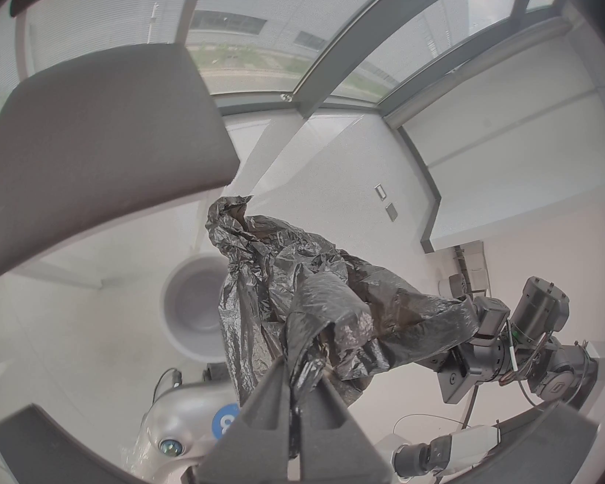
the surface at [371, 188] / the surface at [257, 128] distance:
0.84 m.
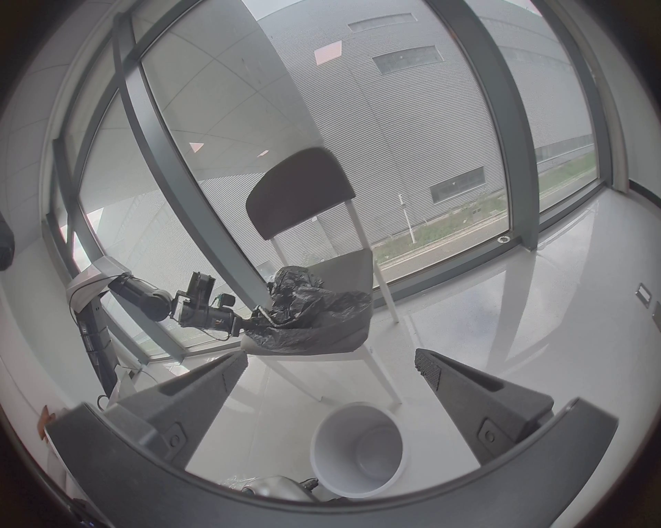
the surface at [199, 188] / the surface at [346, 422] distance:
1.12 m.
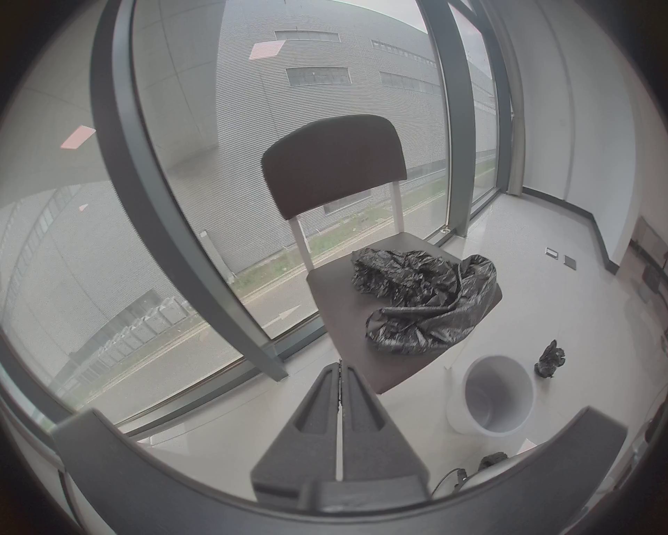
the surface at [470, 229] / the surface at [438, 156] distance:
0.69 m.
